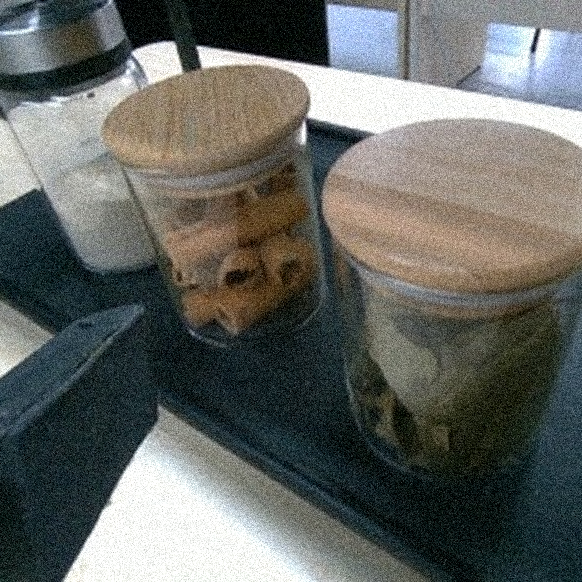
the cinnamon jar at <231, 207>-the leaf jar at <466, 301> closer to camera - The leaf jar.
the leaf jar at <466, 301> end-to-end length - 0.102 m.
